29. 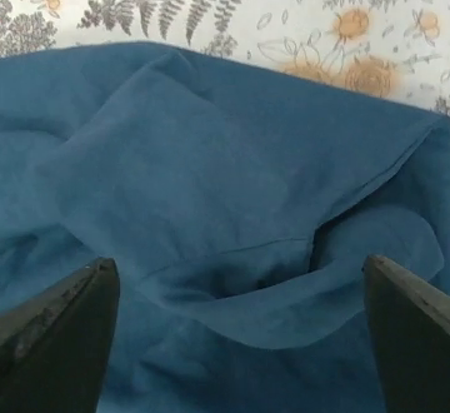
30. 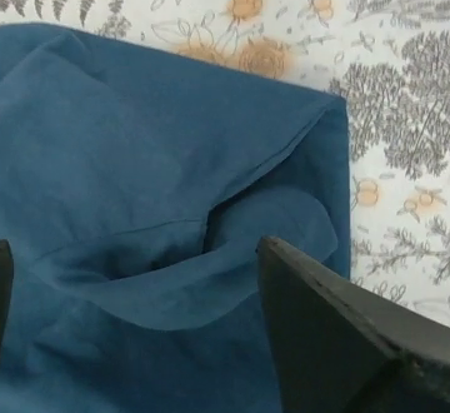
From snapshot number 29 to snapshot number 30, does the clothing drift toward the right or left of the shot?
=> left
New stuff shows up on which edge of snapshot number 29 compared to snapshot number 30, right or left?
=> left
